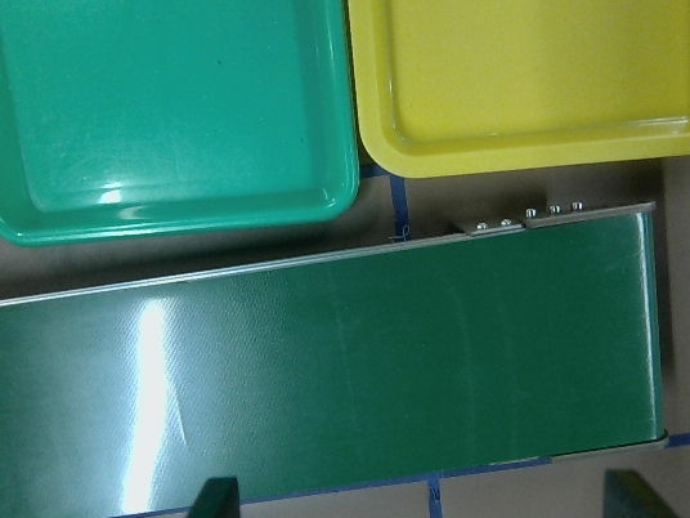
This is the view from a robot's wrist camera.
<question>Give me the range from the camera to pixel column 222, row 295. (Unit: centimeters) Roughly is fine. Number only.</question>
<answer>37</answer>
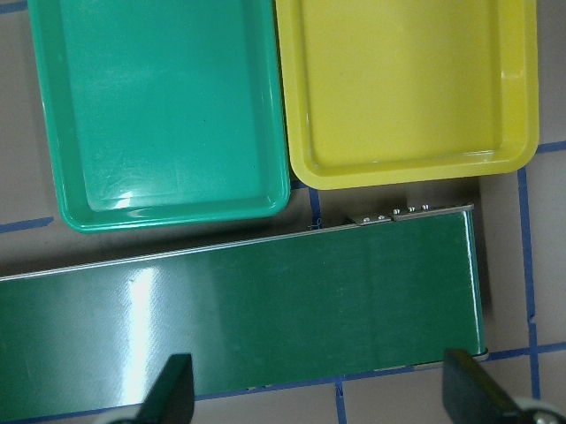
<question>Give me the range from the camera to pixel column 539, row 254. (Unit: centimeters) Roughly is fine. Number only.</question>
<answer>48</answer>
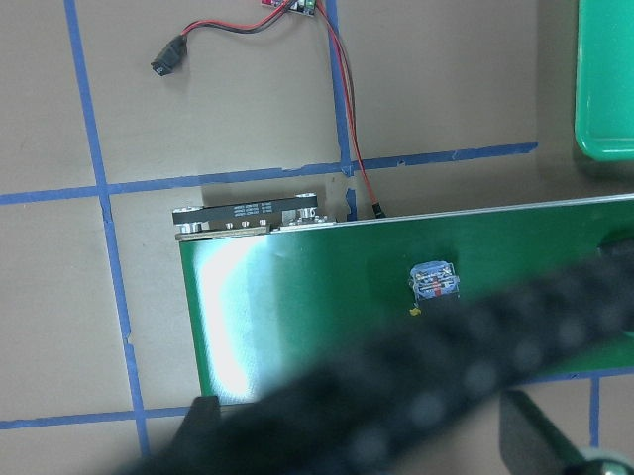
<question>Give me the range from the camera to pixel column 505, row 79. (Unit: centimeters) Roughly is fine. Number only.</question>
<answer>43</answer>
